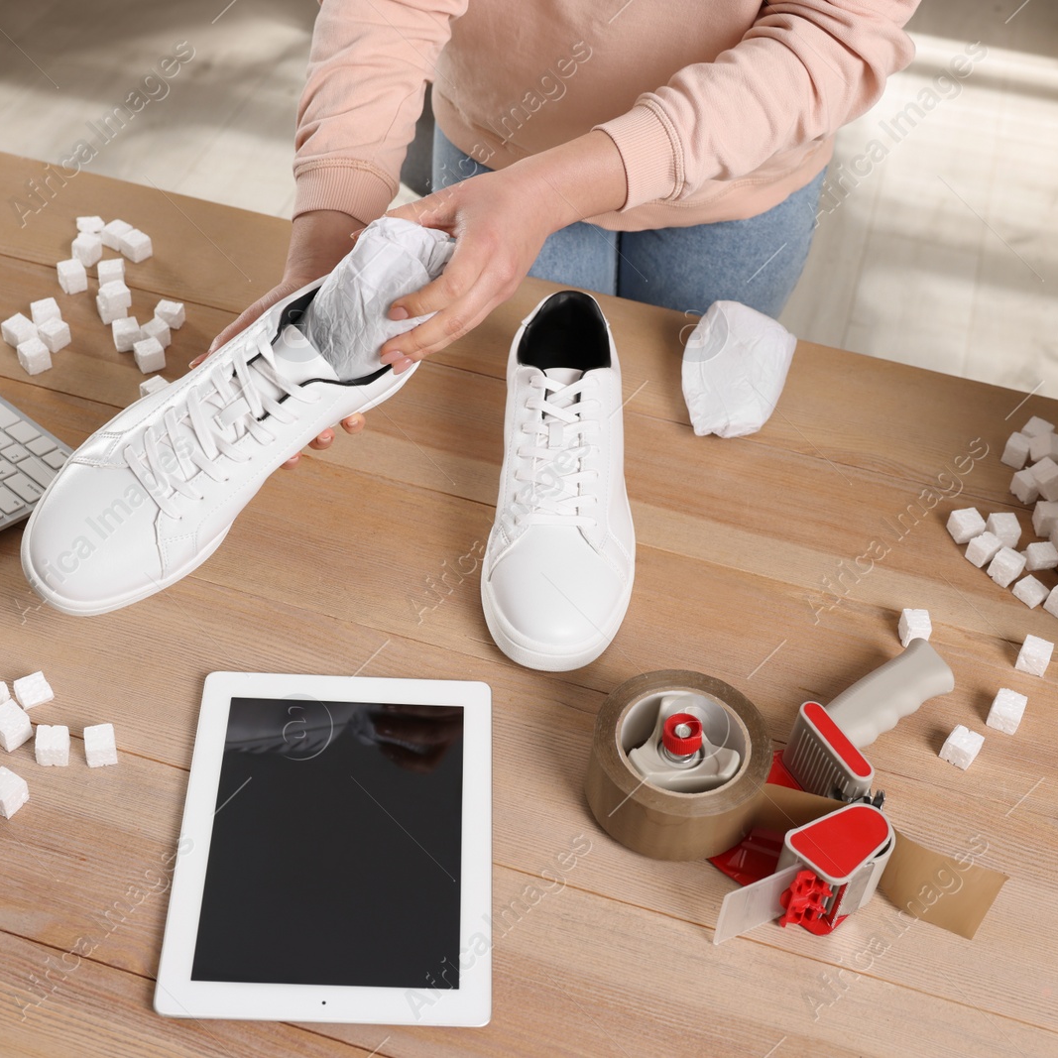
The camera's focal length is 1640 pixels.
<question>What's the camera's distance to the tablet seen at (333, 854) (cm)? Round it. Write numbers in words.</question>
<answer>one hundred centimetres</answer>
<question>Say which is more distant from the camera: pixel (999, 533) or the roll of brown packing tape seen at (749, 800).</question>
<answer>pixel (999, 533)</answer>
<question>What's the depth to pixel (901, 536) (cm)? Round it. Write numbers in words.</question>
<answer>one hundred twenty-two centimetres</answer>
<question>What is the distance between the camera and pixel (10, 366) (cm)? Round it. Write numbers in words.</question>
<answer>one hundred twenty-nine centimetres</answer>
